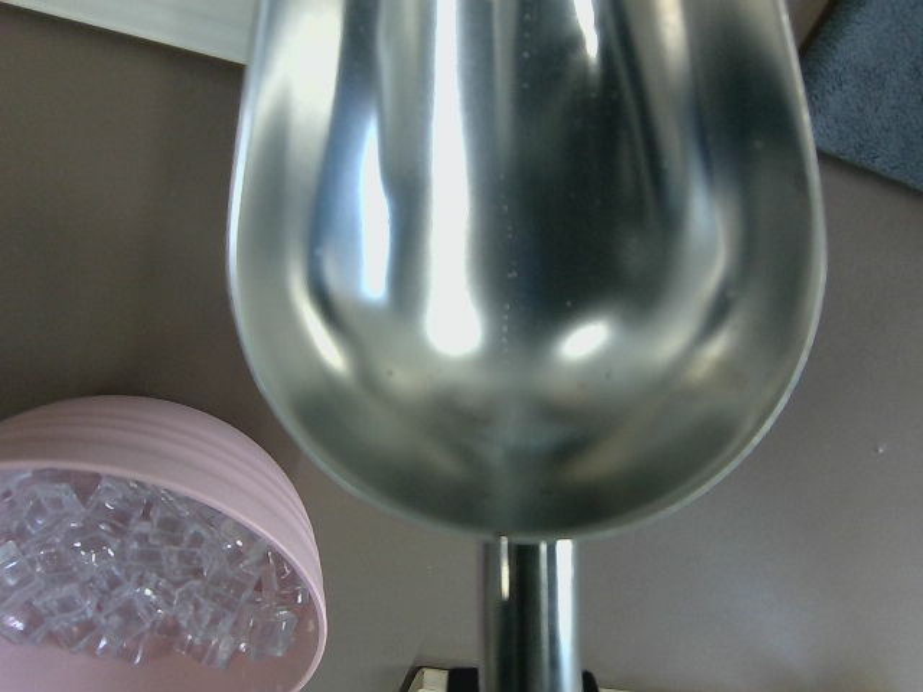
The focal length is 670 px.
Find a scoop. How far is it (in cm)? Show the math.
Position in the image: (528, 261)
Endpoints: (243, 346), (811, 346)
Size in the image = 811 - 243 = 568 px
Physical size ≈ 13.6 cm
Depth = focal length · physical size / size in the image = 670 · 13.6 / 568 = 16.0 cm
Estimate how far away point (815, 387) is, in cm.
37.2
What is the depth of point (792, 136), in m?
0.179
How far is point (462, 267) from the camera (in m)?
0.158
